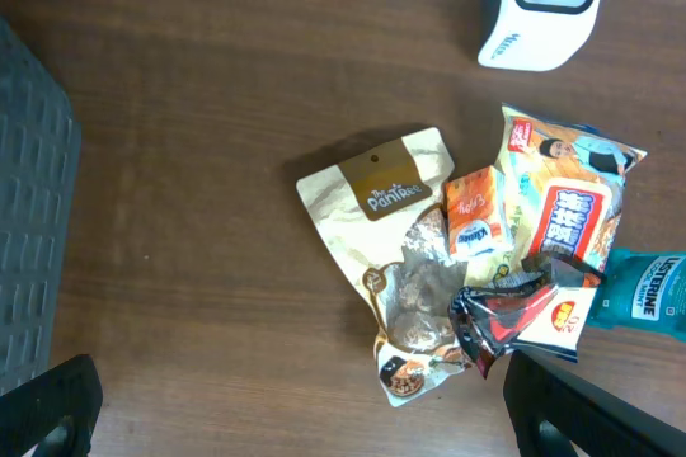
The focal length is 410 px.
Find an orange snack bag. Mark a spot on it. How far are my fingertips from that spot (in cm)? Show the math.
Where the fingertips would meet: pixel (301, 375), depth ≈ 9.5 cm
Orange snack bag: pixel (480, 236), depth ≈ 35.0 cm
Forward = object depth - fingertip depth = 35.0 - 9.5 = 25.5 cm
Right of the fingertips ≈ 15.0 cm
Down from the fingertips ≈ -2.7 cm
Straight-line distance = sqrt(forward^2 + right^2 + down^2) = sqrt(25.5^2 + 15.0^2 + (-2.7)^2) = 29.7 cm
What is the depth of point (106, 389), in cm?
37.8
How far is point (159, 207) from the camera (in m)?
0.397
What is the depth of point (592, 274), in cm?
34.4
